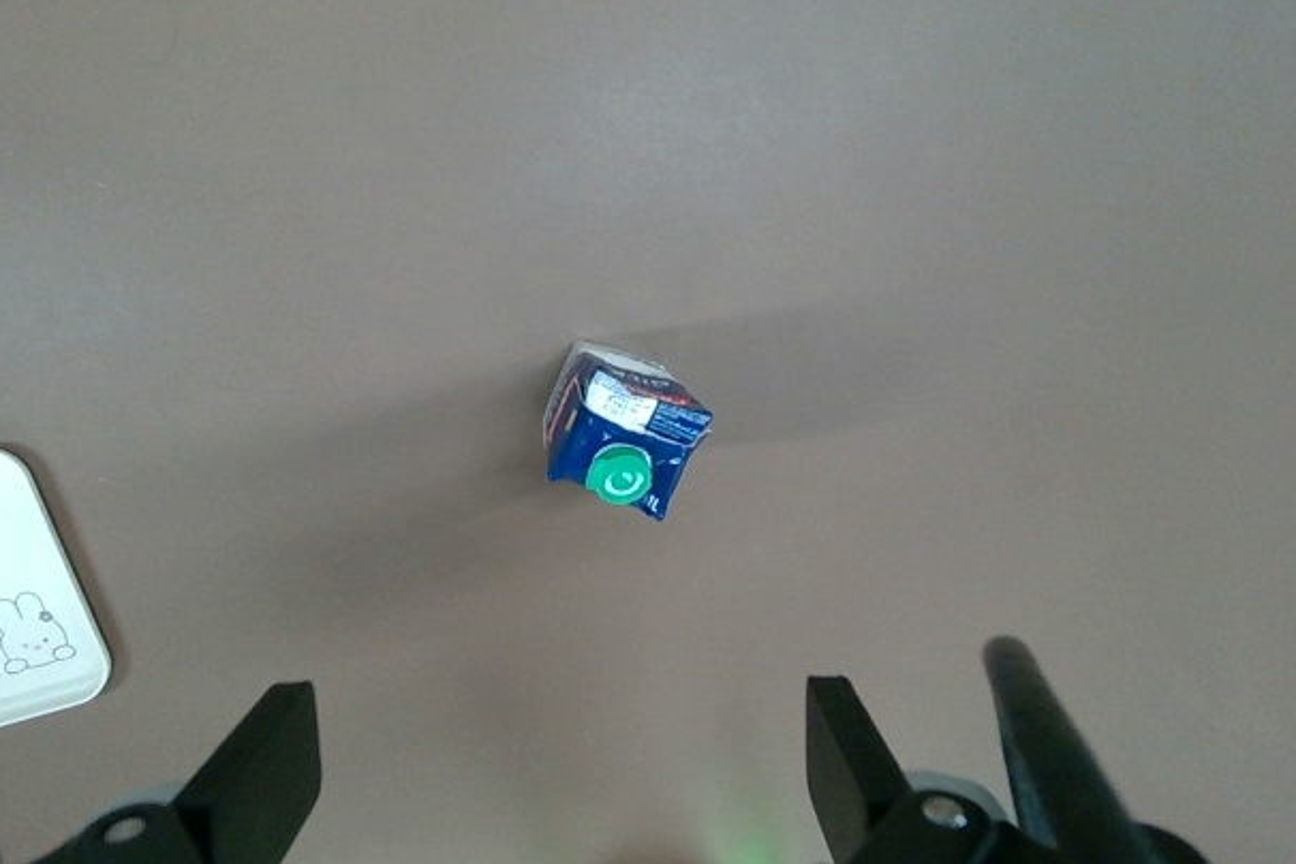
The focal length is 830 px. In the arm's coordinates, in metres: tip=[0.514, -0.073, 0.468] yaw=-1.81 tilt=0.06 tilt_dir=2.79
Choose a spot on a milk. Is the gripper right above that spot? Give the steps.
Milk: pixel (625, 435)
Going straight down, the gripper lands at: (594, 413)
Gap right in the image ≈ 0.015 m
Gap up in the image ≈ -0.012 m
Image right, in the arm's axes = (cos(yaw), sin(yaw)) = (cos(-1.81), sin(-1.81)) = (-0.237, -0.972)
Image up, in the arm's axes = (-sin(yaw), cos(yaw)) = (0.972, -0.237)
Move = gap right × image right + gap up × image up = 0.015 × (-0.237, -0.972) + (-0.012) × (0.972, -0.237) = (-0.015, -0.012) m
New position = tip + move = (0.514, -0.073) + (-0.015, -0.012) = (0.499, -0.085) m
Length of the move = √((-0.015)² + (-0.012)²) = 0.019 m
Lined up (within 0.02 m)? 0.019 < 0.02, so yes
